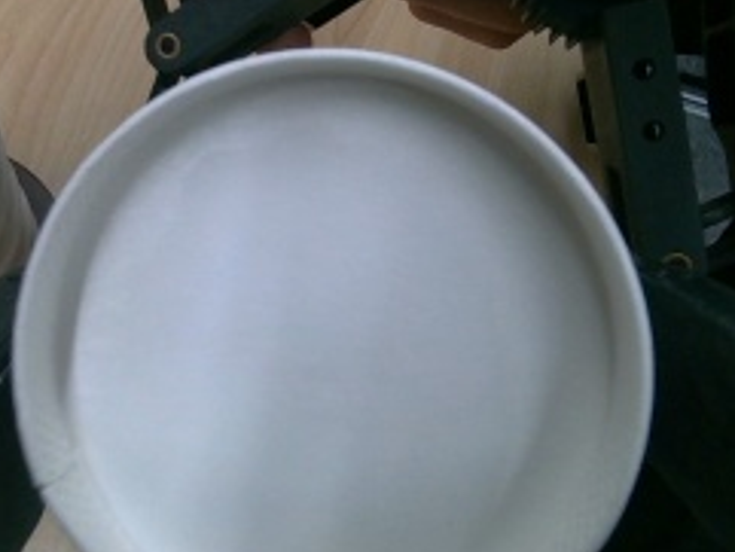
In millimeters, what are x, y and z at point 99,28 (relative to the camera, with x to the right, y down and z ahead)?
(-119, -110, 277)

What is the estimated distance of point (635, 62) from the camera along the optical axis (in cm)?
11.6

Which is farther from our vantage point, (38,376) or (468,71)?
(468,71)

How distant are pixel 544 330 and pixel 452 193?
0.059 ft

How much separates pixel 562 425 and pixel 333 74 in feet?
0.149

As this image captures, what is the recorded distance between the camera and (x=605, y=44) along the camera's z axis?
11.4 centimetres

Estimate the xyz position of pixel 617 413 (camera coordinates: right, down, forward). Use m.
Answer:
(0.026, 0.014, 0.074)

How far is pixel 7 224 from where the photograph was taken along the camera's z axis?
176 mm

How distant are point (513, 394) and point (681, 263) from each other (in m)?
0.059

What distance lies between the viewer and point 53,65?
0.262 metres

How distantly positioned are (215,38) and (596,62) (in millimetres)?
66

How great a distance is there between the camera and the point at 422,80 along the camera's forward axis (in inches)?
2.73

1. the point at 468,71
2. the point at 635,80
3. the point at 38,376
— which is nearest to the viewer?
the point at 38,376

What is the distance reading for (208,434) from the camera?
0.073 metres

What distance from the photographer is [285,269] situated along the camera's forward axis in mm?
74

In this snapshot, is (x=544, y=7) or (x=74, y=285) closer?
(x=74, y=285)

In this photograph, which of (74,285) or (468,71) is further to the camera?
(468,71)

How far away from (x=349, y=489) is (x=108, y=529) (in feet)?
0.089

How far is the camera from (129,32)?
279mm

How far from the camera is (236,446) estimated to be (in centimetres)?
7.4

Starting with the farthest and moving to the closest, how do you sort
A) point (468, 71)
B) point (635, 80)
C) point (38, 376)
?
1. point (468, 71)
2. point (635, 80)
3. point (38, 376)

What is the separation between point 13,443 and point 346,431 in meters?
0.037

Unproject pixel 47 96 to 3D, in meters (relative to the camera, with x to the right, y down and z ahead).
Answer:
(-0.132, -0.074, 0.254)
